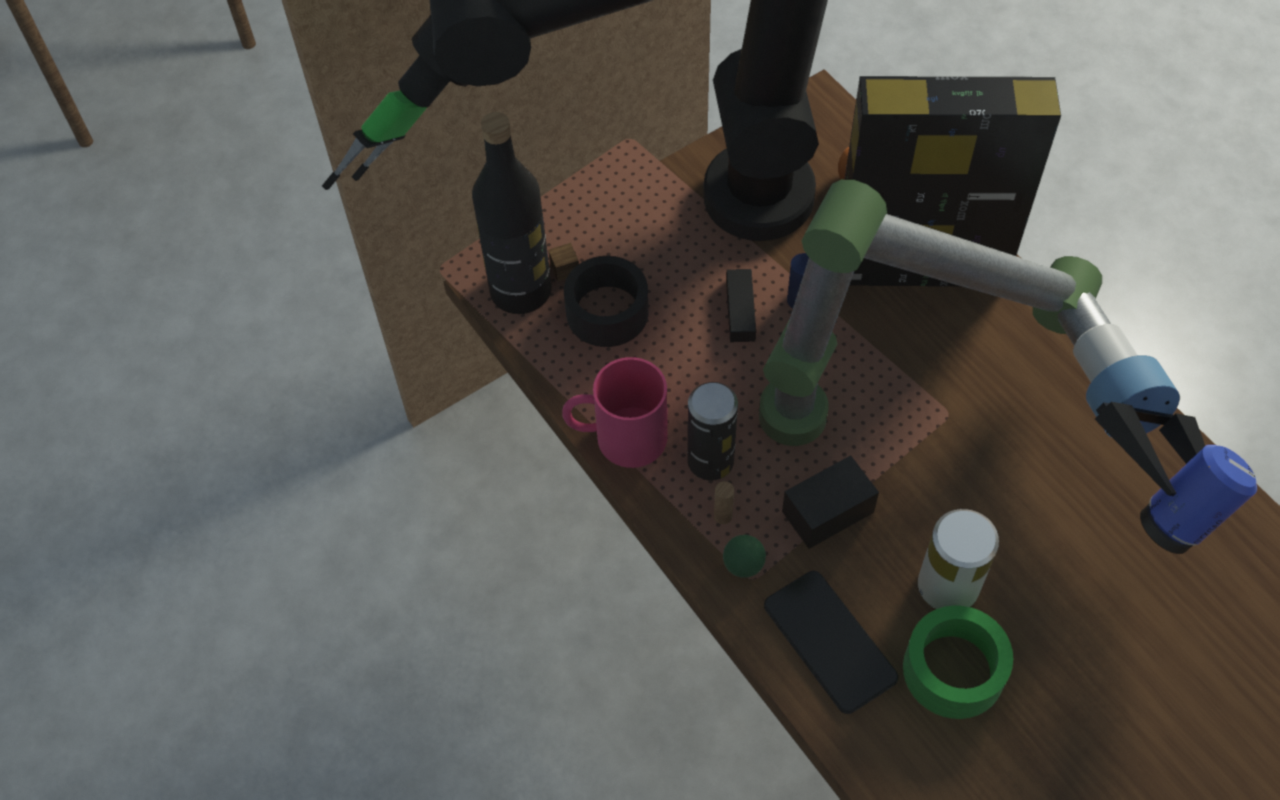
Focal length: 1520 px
Ignore everything else; how wide is the can near (957, 559)?
Answer:
0.06 metres
the can near (957, 559) or the roll of tape near (600, 278) nearer to camera
Answer:
the can
0.03 metres: is the block near (829, 501) wider than that? (yes/no)
Answer:
yes
